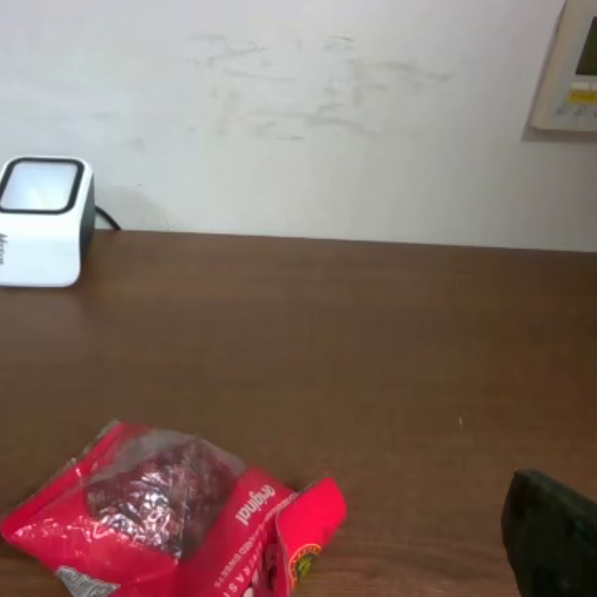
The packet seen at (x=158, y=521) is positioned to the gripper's left.
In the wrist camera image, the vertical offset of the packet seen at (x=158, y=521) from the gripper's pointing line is 4.9 inches down.
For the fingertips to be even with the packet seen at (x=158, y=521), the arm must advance 4.3 inches.
